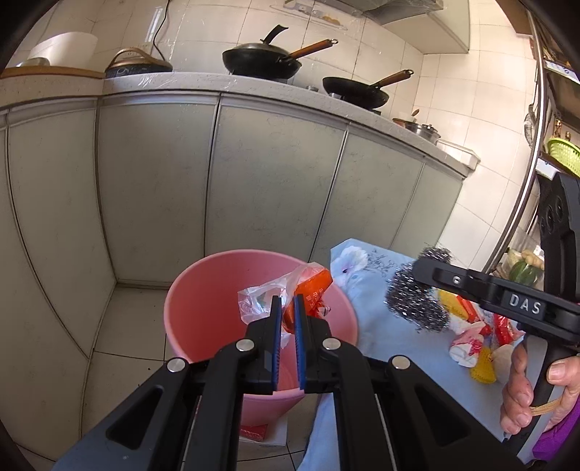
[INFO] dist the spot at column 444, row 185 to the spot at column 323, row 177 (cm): 65.7
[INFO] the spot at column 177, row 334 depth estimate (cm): 19.4
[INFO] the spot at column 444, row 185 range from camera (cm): 85.0
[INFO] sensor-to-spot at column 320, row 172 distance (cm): 68.0
